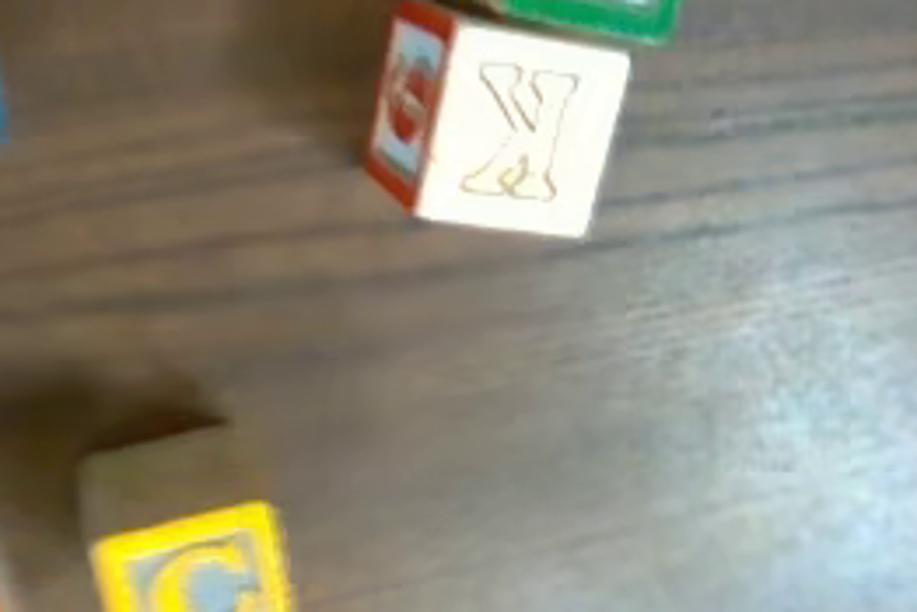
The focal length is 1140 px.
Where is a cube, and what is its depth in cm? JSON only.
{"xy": [498, 96], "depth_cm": 17.3}
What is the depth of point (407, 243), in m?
0.212
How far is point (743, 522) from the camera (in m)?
0.271
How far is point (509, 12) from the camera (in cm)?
16.8
